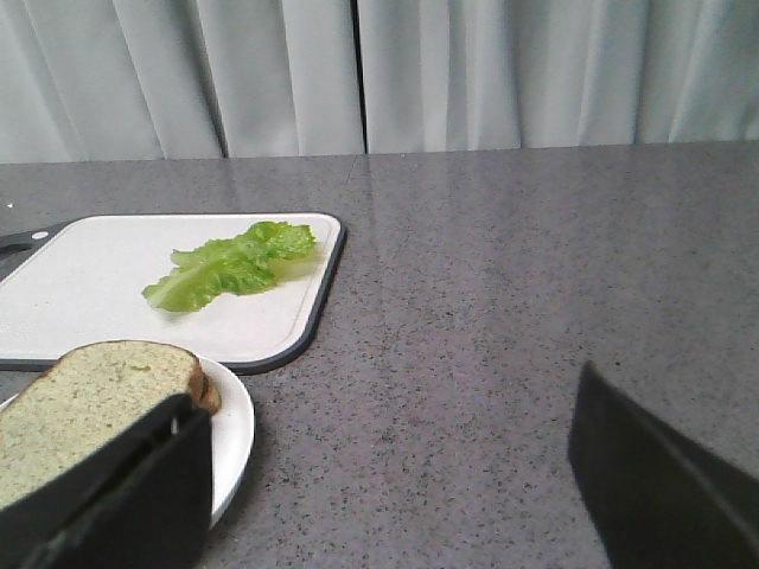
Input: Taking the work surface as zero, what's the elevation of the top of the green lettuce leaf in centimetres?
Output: Around 2.9 centimeters
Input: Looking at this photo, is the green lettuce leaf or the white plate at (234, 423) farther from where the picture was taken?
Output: The green lettuce leaf
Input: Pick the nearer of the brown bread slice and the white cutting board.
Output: The brown bread slice
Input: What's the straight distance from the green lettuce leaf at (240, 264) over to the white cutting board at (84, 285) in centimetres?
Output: Around 14.7 centimeters
